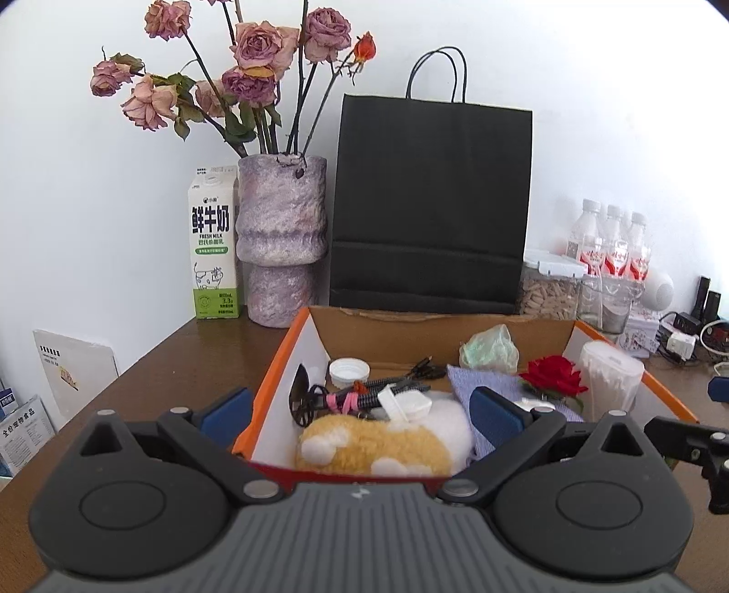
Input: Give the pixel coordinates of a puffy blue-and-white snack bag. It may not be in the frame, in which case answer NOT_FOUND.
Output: NOT_FOUND
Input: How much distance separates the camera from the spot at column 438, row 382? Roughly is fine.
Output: It's about 35 cm away.
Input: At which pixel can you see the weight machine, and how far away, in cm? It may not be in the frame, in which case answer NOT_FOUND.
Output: NOT_FOUND
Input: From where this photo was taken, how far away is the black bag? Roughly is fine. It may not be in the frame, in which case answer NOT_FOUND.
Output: Roughly 42 cm.
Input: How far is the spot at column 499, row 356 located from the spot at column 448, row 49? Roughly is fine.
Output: That's roughly 48 cm.
